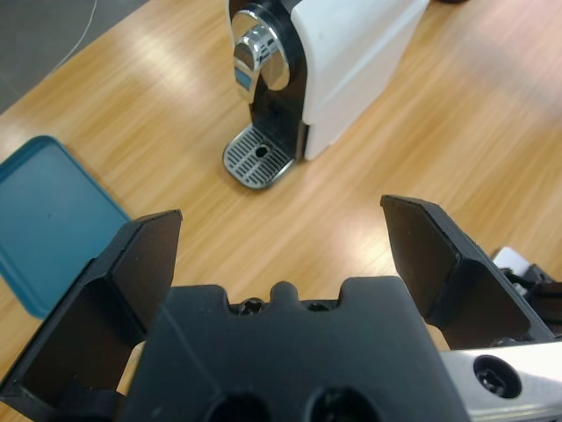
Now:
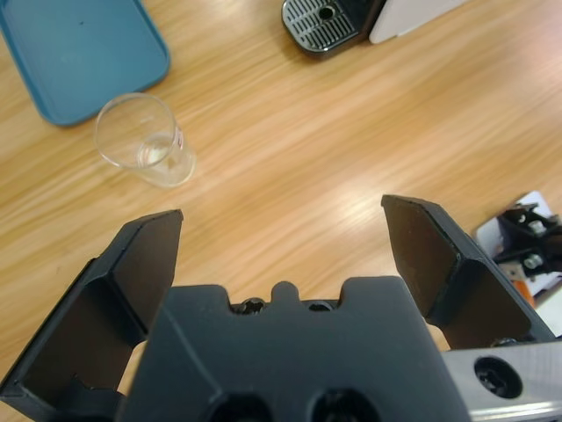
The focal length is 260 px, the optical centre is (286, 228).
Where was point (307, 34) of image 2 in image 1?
[250, 175]
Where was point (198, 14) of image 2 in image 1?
[152, 179]
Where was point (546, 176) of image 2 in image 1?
[511, 226]
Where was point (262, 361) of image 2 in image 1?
on the gripper
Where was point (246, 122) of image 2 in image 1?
[216, 263]
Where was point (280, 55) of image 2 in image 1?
[232, 194]
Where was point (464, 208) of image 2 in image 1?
hidden
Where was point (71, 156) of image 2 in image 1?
hidden
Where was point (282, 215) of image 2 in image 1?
hidden
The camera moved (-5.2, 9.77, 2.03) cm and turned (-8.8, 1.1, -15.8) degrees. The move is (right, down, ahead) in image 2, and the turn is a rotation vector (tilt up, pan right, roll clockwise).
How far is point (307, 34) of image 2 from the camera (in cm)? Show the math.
Same point in image 1: (250, 175)
Lens distortion: small
Without the rotation = (250, 175) rotated by (8.8, -1.1, 15.8) degrees = (265, 123)
Shift in y = 123 - 34 = 89 px
Pixels from centre = 123 - 228 = -105 px
Depth = (focal length * move down - pixels from centre * move ahead) / shift = (260 * 9.77 - (-105) * 2.03) / 89 = (2540.2 - (-213.15)) / 89 = 2753.35 / 89 = 30.9 cm
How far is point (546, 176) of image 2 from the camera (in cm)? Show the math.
Same point in image 1: (511, 226)
Lens distortion: too large to triangulate
Estimated depth ~ 34.7 cm
